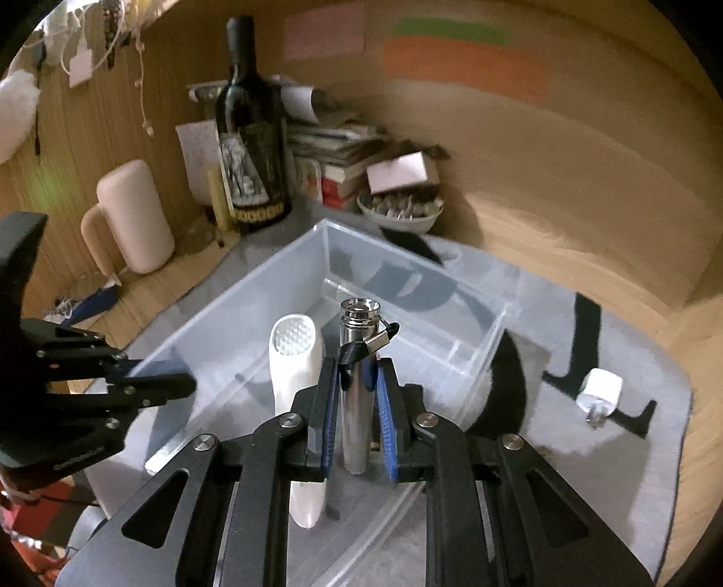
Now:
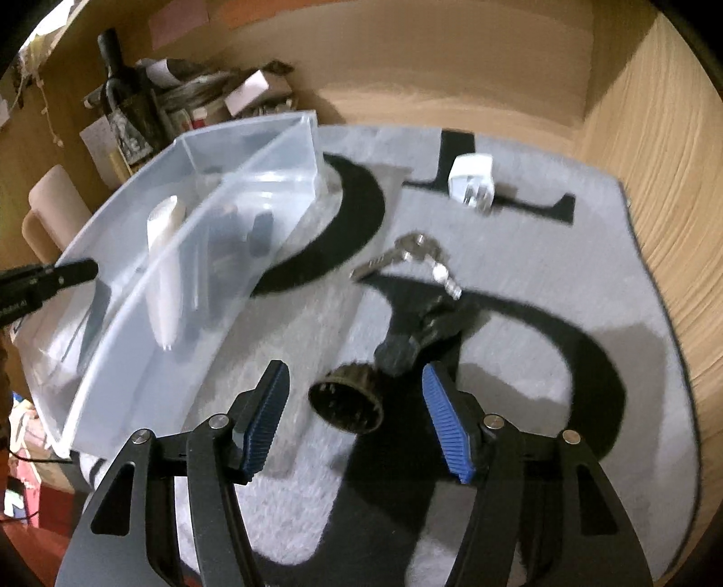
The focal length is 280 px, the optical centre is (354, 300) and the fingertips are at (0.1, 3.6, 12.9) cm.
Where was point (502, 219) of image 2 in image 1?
[603, 431]
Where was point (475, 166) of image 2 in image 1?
[606, 386]
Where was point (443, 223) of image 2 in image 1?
[563, 435]
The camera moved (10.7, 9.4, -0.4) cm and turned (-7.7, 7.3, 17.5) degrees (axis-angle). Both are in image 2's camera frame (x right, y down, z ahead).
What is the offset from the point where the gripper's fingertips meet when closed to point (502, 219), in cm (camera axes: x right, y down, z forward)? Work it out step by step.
Same point in image 1: (603, 431)
Lens distortion: too large to triangulate
Depth ≈ 19.8 cm
Right of the camera ≈ 12.0 cm
Down from the camera ≈ -6.6 cm
Offset = (right, down, depth) - fingertips = (12.0, -6.6, 19.8) - (0.1, 3.6, 12.9) = (11.9, -10.2, 6.9) cm
Between the fingers? no
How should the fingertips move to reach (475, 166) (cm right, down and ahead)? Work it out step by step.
Same point in image 1: (606, 386)
Lens distortion: too large to triangulate
Depth ≈ 18.9 cm
Right of the camera ≈ 9.6 cm
Down from the camera ≈ -10.7 cm
Offset = (right, down, depth) - fingertips = (9.6, -10.7, 18.9) - (0.1, 3.6, 12.9) = (9.5, -14.3, 6.0) cm
Between the fingers? no
